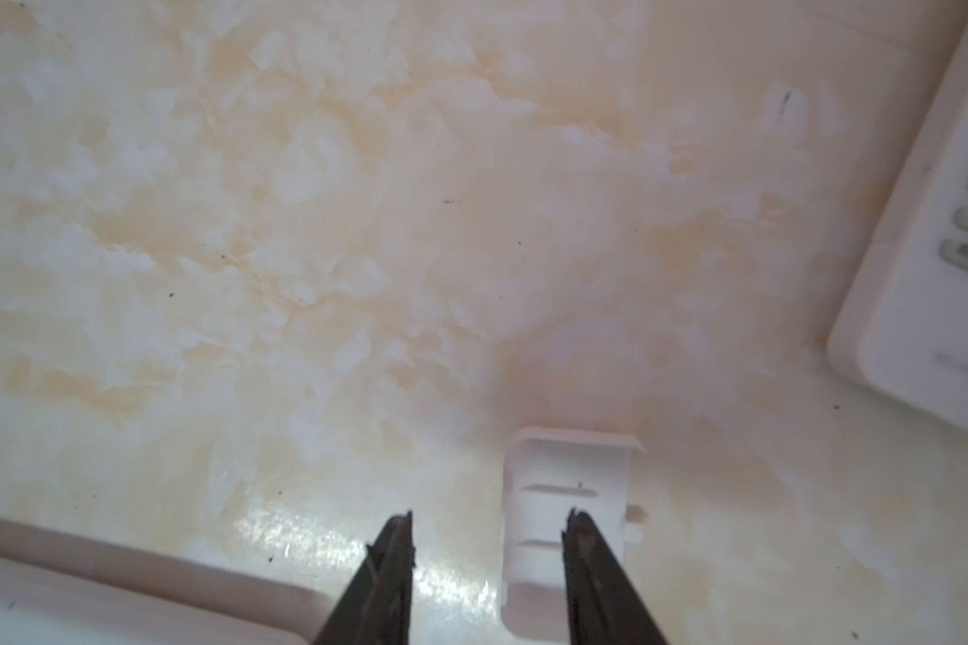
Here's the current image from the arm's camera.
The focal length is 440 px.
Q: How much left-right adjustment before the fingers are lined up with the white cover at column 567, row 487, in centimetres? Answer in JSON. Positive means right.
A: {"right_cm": 2.6}
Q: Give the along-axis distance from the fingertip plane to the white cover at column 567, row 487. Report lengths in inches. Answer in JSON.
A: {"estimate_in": 1.2}
